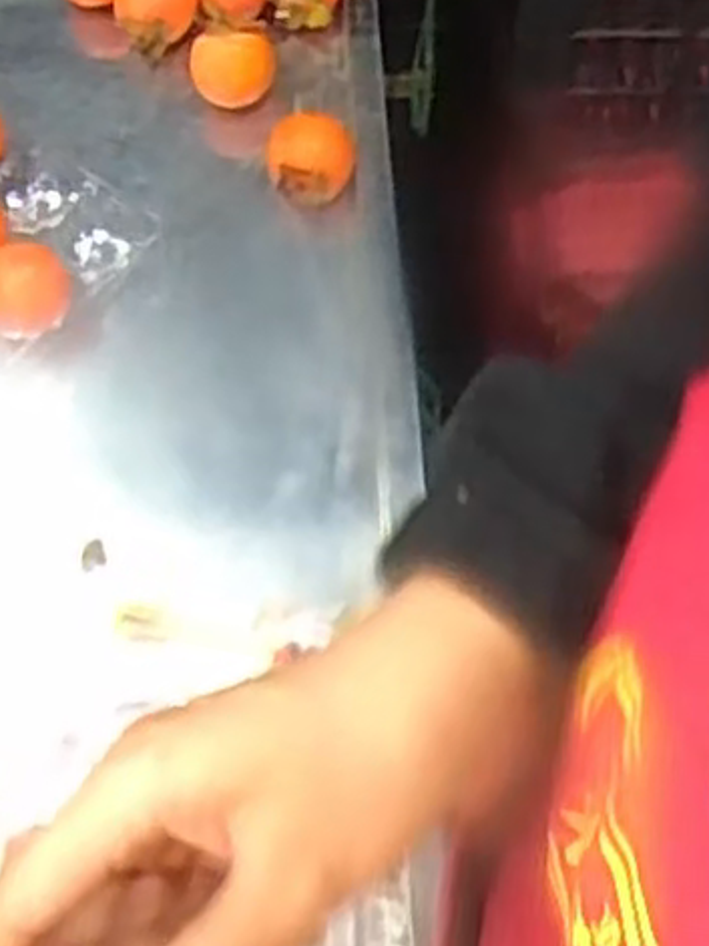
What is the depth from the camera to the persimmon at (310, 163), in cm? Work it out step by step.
Edges: (309, 110), (309, 206)
Real span across the view ≈ 4.9 cm
Span in pixels = 206 - 110 = 96 px
Focal length ≈ 1340 px
Distance from the camera = focal length × real span / span in pixels = 1340 × 4.9 / 96 = 68.4 cm
